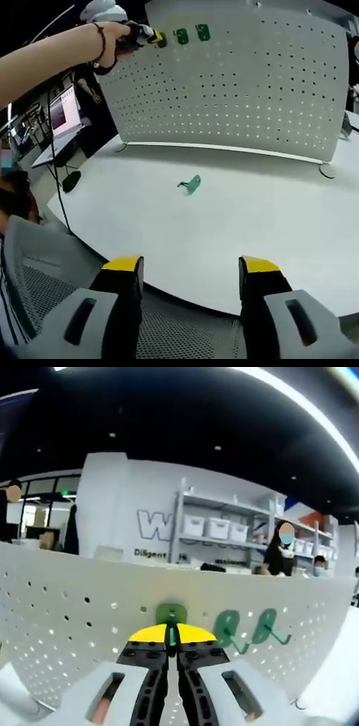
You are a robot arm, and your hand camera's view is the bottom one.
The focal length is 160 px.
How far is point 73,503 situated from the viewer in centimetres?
271.4

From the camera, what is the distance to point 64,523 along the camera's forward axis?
2.04 meters

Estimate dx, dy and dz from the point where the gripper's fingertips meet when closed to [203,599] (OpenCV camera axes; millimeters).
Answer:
(32, -9, 6)

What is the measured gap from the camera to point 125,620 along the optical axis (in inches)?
4.80

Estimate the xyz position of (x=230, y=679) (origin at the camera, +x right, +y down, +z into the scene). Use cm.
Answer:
(2.3, 5.5, 4.7)

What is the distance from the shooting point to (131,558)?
2471 mm

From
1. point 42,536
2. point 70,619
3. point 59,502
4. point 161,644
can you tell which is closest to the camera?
point 161,644

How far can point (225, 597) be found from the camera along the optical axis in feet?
0.43

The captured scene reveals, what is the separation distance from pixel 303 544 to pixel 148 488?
3.14 metres

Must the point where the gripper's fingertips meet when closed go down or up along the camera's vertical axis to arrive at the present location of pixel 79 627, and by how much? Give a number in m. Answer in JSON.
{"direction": "down", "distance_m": 0.025}

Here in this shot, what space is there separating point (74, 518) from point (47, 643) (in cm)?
245.0

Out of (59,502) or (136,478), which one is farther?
(59,502)

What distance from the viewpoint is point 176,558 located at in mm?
2189

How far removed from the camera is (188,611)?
12.8cm

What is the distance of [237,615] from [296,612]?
0.310ft

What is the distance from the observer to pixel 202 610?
0.424ft

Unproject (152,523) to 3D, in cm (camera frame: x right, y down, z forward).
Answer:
(-44.1, -38.4, 253.8)

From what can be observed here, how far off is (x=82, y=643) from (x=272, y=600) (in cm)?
20.1

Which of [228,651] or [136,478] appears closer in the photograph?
[228,651]

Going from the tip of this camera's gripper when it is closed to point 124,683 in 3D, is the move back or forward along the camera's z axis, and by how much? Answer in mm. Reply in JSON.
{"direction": "back", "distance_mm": 80}

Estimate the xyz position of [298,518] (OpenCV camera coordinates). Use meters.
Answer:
(2.872, -0.682, 2.979)

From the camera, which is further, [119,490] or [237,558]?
[237,558]

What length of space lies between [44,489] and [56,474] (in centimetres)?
46.7

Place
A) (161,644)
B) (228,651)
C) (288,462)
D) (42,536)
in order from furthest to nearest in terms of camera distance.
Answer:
(288,462)
(42,536)
(228,651)
(161,644)

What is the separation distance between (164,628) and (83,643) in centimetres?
9.8

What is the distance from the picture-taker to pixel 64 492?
2674 mm

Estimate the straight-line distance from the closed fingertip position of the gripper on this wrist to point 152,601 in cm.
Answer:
1.4
